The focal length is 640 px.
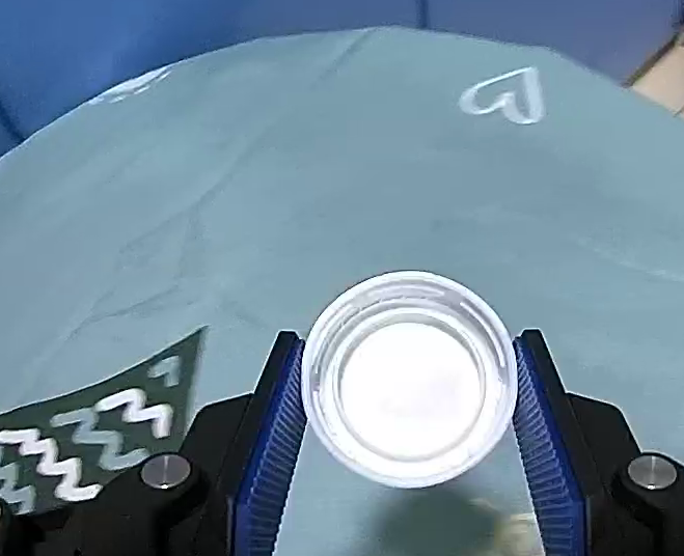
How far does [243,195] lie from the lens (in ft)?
1.06

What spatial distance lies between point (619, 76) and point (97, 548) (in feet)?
3.89

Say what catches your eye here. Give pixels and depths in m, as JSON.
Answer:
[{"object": "table", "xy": [101, 221], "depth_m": 0.330}]

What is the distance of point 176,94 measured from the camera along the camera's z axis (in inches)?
14.81

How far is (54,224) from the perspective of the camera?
0.34 meters

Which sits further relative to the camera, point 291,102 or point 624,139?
point 291,102

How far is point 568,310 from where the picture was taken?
26.0cm

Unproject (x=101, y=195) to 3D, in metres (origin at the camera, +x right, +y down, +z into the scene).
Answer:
(-0.136, -0.043, 0.342)

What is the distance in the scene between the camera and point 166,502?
76mm

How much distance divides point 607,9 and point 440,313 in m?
0.91

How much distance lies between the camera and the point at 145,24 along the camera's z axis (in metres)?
0.40

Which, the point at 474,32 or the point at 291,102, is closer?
the point at 291,102

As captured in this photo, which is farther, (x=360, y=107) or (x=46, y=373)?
(x=360, y=107)

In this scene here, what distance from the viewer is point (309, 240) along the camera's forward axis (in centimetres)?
30.1

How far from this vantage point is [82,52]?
0.38 meters

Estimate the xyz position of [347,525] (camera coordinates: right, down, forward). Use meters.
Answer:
(0.000, 0.093, 0.230)

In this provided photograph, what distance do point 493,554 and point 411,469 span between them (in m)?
0.12

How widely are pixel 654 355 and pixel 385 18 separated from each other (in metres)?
0.43
